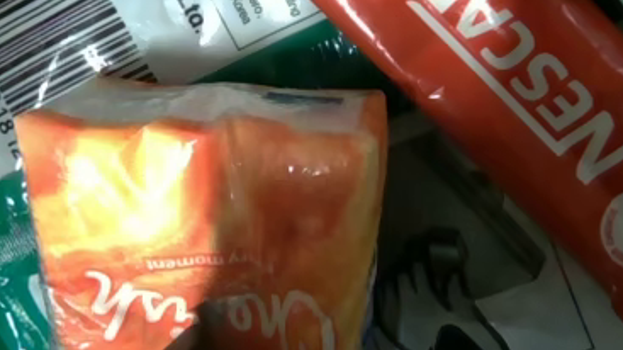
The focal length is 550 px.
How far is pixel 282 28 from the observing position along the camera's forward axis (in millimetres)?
93

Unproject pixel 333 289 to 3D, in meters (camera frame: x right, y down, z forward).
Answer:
(0.003, 0.016, 0.080)

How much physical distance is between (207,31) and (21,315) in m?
0.070

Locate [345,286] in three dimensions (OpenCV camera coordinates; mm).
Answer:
(5, 16, 80)

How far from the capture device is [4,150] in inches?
4.08

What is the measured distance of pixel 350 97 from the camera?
0.086m

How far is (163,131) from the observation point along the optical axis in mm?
75

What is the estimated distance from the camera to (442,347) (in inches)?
3.43

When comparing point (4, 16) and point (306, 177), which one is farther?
point (4, 16)

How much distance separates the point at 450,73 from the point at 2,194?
3.39 inches

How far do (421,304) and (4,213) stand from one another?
0.271 ft

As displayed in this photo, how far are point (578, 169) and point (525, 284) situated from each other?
26 millimetres

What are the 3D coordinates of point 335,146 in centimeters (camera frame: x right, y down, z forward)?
(0.3, -0.4, 7.5)

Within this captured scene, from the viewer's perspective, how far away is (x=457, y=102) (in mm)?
88

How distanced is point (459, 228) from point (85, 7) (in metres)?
0.077

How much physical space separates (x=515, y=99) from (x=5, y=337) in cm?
11.0

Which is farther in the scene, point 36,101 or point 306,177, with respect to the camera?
point 36,101

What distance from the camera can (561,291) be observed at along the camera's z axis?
103 millimetres

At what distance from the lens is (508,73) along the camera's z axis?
8.5 centimetres

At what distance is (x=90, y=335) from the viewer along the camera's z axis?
8.8 centimetres
